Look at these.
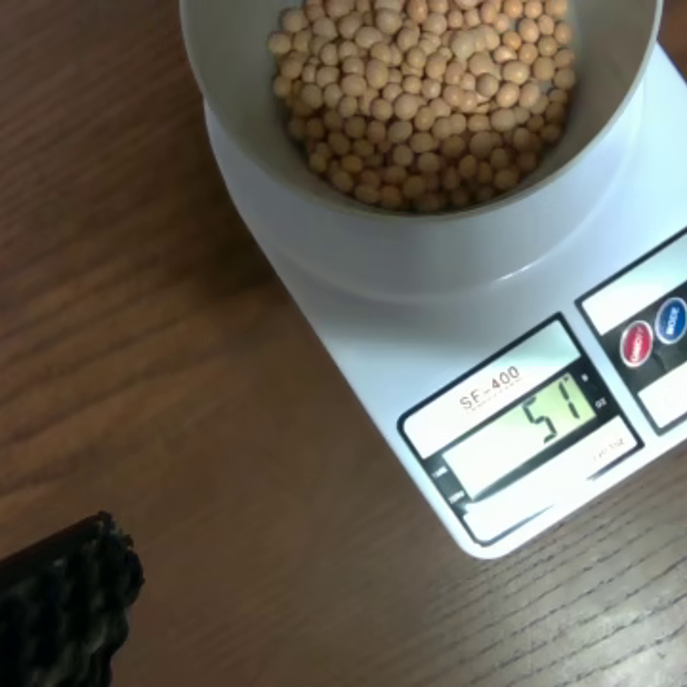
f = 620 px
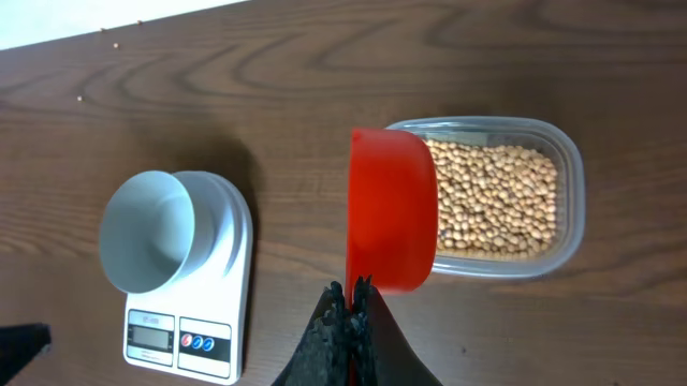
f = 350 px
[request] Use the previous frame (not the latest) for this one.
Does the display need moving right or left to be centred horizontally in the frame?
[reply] left
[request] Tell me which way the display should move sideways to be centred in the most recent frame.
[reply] right
